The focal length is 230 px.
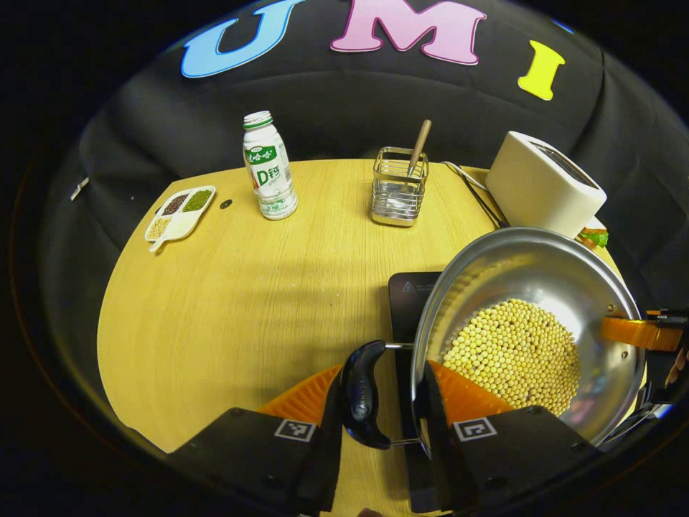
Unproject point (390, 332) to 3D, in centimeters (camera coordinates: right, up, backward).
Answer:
(5.2, -9.9, -25.2)

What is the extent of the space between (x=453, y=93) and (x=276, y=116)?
42.4cm

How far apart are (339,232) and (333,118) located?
34.8 centimetres

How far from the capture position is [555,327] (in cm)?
17.4

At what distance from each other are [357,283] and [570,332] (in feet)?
0.981

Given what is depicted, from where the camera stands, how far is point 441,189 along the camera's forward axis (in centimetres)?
43.0

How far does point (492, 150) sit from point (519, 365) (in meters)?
0.628

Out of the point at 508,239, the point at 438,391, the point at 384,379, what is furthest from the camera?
the point at 384,379

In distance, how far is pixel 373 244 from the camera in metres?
0.344

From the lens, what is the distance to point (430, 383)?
10.3 centimetres

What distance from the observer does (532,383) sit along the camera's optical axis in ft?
0.455

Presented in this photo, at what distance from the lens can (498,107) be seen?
35.9 cm

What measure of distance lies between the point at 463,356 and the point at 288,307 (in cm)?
21.5

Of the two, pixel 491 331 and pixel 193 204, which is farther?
pixel 193 204

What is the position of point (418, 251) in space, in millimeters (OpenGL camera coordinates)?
(109, 12, -328)

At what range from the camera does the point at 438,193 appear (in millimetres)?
422

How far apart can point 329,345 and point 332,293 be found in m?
0.078

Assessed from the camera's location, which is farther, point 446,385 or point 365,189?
point 365,189

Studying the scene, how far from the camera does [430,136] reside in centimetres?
47.2

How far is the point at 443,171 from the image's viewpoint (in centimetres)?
48.1

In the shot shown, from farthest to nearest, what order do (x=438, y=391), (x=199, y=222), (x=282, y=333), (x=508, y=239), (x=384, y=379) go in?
1. (x=199, y=222)
2. (x=282, y=333)
3. (x=384, y=379)
4. (x=508, y=239)
5. (x=438, y=391)

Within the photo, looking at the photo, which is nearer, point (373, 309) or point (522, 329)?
point (522, 329)

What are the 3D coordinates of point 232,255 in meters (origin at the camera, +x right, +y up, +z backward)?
(-0.185, 0.007, -0.347)
